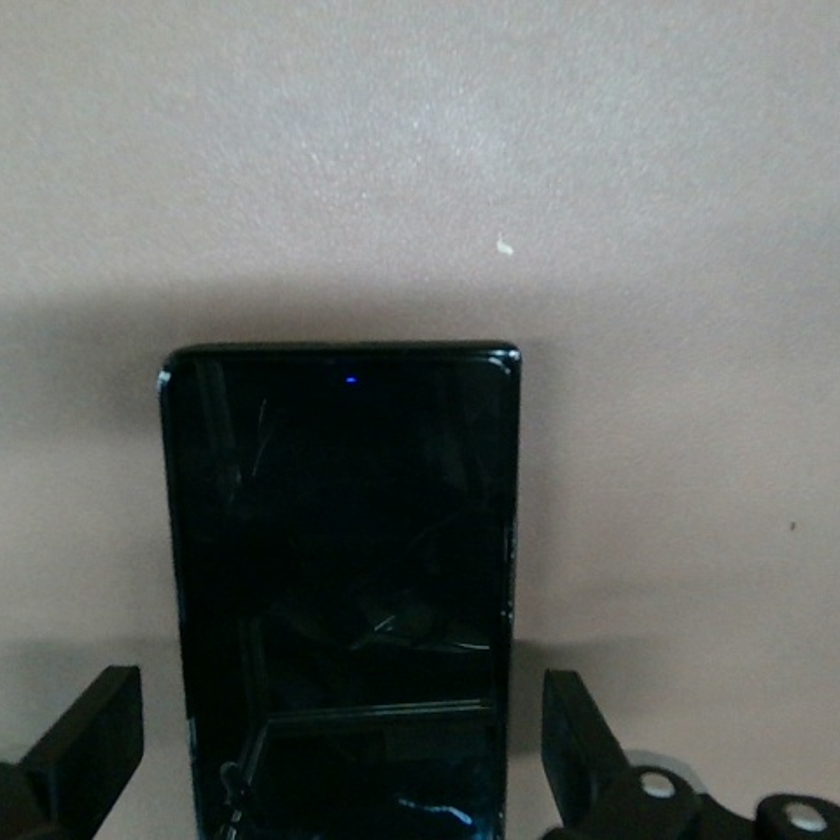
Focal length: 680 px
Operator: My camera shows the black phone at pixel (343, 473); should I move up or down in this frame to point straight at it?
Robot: up
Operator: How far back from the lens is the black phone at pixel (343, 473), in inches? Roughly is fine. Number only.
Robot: 5
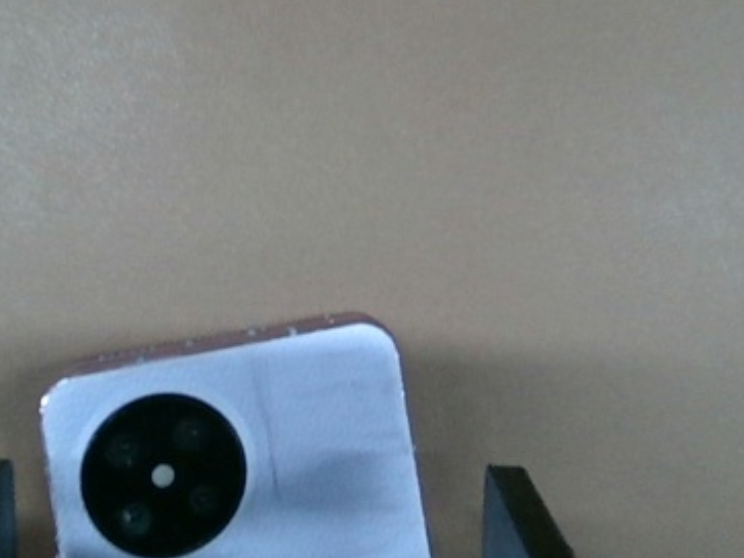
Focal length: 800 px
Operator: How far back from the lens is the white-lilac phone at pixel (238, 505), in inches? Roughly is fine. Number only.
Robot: 6
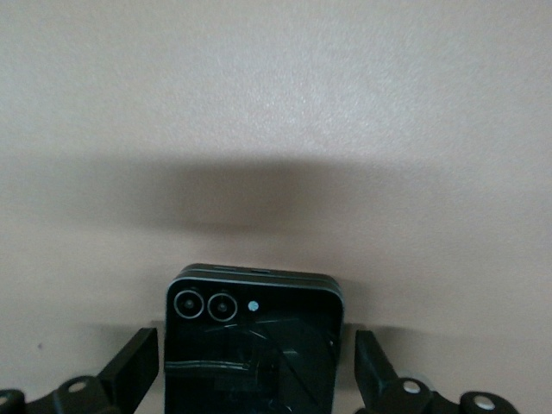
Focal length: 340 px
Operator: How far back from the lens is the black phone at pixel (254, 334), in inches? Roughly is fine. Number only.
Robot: 5
